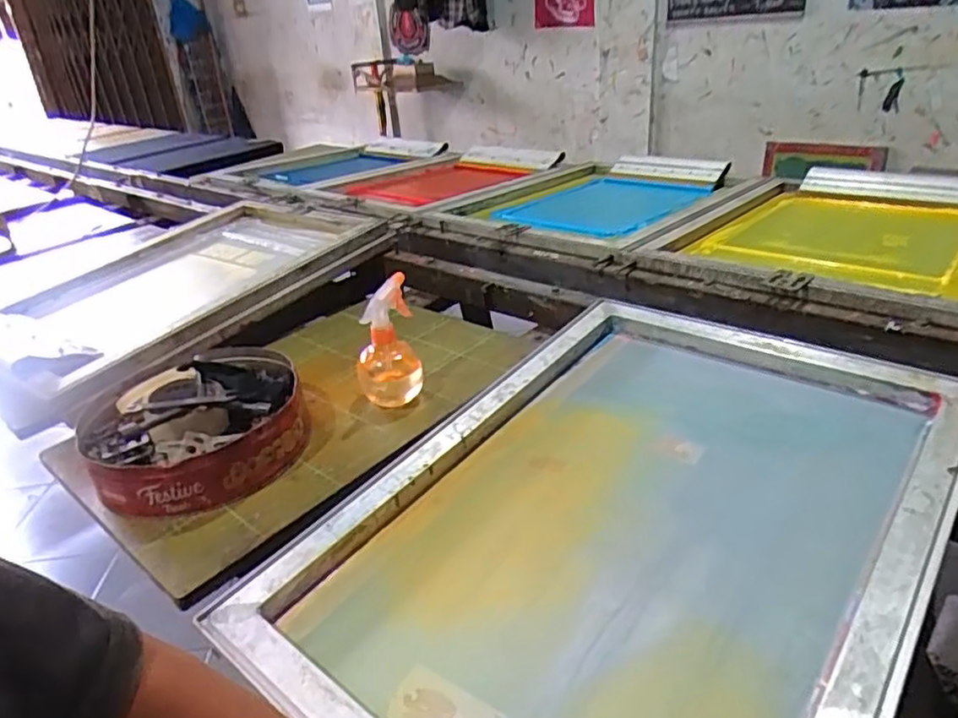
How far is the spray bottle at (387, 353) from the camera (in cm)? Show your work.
Edges: (377, 289), (401, 407)
Real size ~ 16.3 cm
Size in pixels = sqrt((401 - 377)**2 + (407 - 289)**2) = 120 px
Focal length ~ 650 px
Depth = focal length * real size / size in pixels = 650 * 16.3 / 120 = 88.3 cm
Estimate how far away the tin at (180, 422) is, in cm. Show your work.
Edges: (85, 466), (307, 405)
Real size ~ 28.5 cm
Size in pixels = sqrt((307 - 85)**2 + (466 - 405)**2) = 230 px
Depth = focal length * real size / size in pixels = 650 * 28.5 / 230 = 80.5 cm
